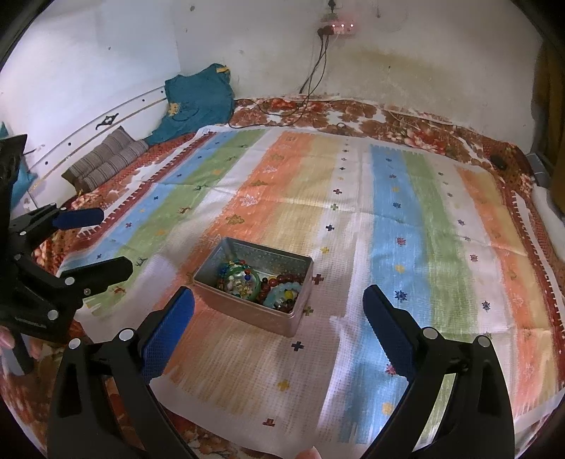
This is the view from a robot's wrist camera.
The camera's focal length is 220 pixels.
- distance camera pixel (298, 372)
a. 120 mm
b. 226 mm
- b.
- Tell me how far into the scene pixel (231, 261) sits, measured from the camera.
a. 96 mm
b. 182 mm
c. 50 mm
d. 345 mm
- d.
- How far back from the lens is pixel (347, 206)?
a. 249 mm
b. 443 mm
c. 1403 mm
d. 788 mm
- b.
